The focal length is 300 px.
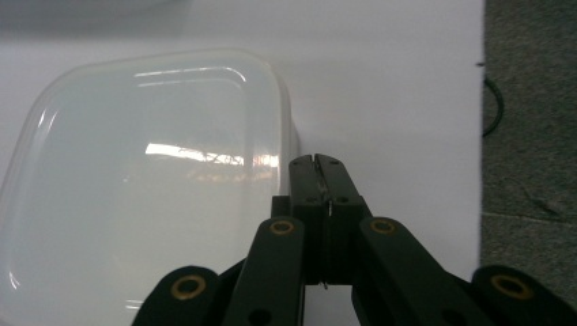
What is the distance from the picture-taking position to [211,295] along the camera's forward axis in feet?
0.182

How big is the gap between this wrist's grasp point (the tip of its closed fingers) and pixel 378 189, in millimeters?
65

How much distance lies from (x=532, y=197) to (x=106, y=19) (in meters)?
0.977

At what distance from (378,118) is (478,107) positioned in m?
0.054

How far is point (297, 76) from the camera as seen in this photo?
192 millimetres

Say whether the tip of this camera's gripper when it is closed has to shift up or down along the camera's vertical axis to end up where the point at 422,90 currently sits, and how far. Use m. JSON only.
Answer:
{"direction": "up", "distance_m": 0.049}

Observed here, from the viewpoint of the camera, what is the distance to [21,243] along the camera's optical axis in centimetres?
19.5

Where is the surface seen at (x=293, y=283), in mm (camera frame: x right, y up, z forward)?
(1, -23, 57)

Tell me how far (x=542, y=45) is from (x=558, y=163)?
370 millimetres

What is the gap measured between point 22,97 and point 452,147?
323 millimetres

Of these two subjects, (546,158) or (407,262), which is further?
(546,158)

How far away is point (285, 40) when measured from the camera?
0.661 feet

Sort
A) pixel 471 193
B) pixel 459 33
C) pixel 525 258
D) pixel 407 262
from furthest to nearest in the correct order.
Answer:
pixel 525 258
pixel 459 33
pixel 471 193
pixel 407 262

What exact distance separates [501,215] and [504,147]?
193 millimetres

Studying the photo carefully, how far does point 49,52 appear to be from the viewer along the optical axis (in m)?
0.251

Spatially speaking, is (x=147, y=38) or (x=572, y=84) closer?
(x=147, y=38)

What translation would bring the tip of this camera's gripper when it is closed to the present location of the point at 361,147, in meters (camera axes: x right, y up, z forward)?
(0.033, 0.015, 0.058)

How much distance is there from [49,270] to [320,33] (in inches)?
9.18

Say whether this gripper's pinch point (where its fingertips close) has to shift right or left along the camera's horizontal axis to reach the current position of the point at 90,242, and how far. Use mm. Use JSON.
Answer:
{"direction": "left", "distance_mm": 136}

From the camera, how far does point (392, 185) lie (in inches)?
6.32

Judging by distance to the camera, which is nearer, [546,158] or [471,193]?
[471,193]

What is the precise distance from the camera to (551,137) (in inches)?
31.81

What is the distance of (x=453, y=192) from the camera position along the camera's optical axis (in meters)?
0.154

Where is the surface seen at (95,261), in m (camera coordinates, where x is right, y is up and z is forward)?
(-0.120, -0.062, 0.184)

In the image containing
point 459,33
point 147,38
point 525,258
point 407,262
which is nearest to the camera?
point 407,262

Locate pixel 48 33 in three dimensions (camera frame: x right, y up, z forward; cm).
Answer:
(-21.0, 11.4, 25.8)

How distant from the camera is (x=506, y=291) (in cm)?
5.7
